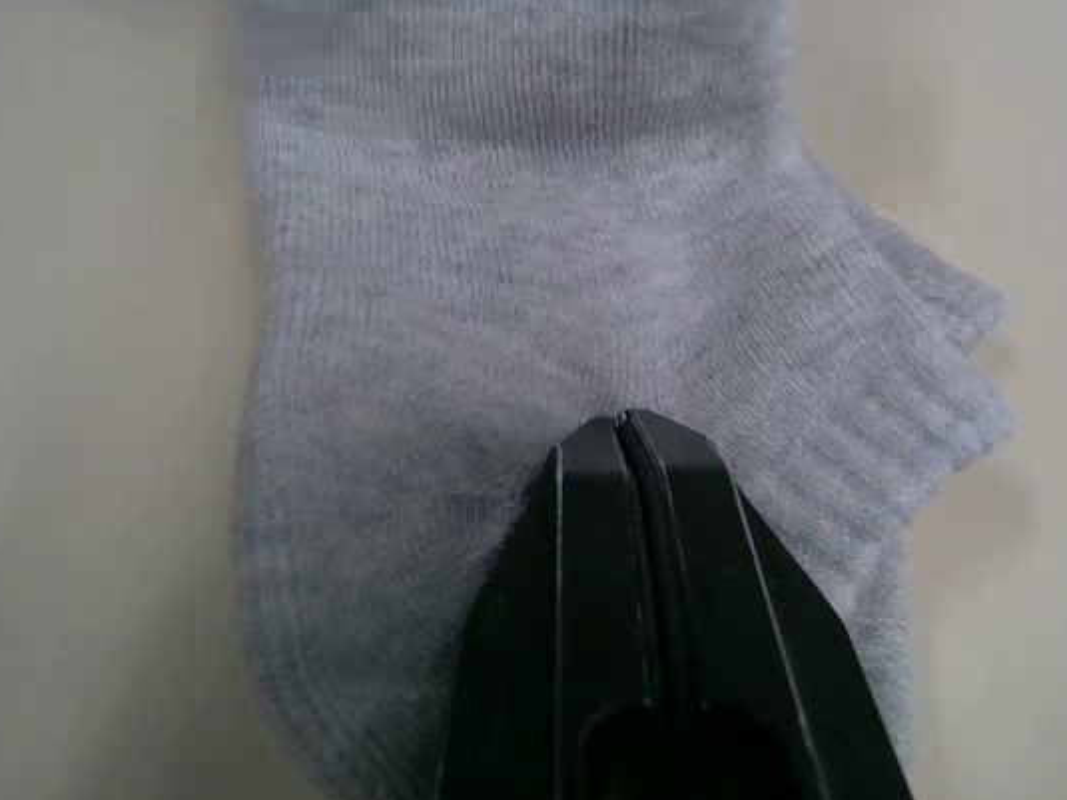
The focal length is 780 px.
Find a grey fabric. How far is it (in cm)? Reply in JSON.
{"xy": [549, 212], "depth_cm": 10.6}
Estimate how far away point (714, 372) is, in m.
0.100
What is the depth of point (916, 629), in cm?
9.5
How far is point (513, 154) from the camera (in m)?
0.107
